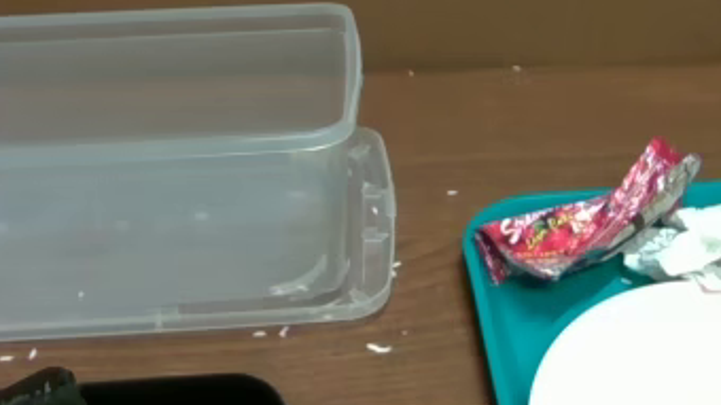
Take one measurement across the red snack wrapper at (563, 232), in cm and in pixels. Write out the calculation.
Actual size: about 13.5 cm
Edge pixels: (488, 271), (699, 163)
Size in pixels = sqrt((699 - 488)^2 + (271 - 163)^2) = 237 px
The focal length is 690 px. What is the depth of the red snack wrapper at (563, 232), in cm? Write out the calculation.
Distance = focal length * actual size / size in pixels = 690 * 13.5 / 237 = 39.3 cm
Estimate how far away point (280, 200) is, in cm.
34.6
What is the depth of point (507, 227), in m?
0.377
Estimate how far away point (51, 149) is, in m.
0.280
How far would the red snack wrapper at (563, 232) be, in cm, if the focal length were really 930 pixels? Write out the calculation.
Distance = focal length * actual size / size in pixels = 930 * 13.5 / 237 = 53.0 cm
